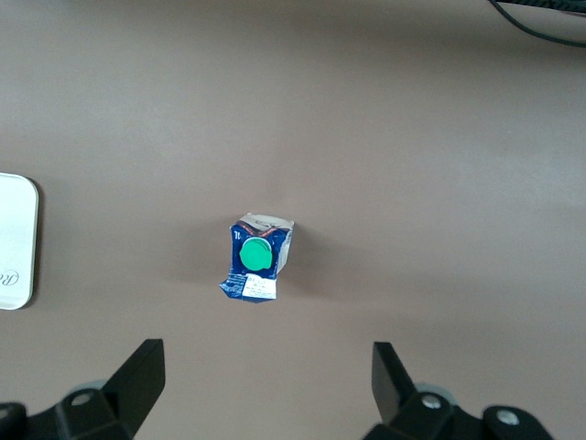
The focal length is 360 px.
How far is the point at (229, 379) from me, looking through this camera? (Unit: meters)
0.588
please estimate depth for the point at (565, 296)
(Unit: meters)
0.559
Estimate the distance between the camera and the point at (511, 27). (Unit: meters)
0.523
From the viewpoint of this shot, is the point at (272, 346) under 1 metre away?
Yes
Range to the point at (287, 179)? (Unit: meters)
0.553
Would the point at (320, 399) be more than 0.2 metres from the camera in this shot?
Yes
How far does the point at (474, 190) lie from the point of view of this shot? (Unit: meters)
0.547
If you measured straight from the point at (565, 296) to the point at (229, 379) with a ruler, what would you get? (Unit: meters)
0.560
